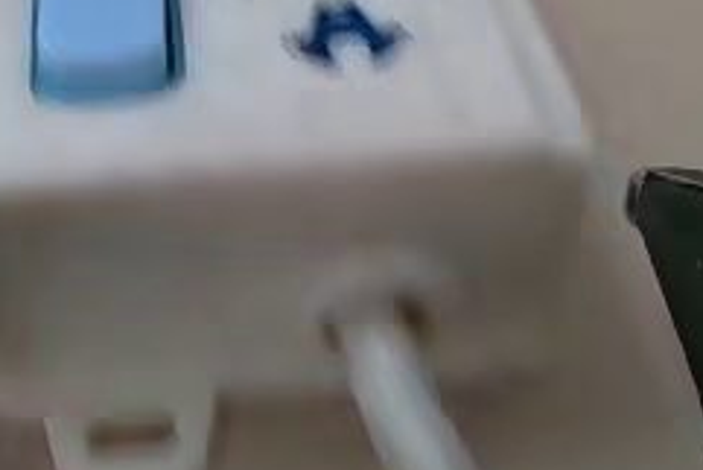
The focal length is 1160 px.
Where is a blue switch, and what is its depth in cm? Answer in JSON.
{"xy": [97, 18], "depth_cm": 9.5}
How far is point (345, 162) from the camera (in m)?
0.089
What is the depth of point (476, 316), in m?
0.100
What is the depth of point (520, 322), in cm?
10.1
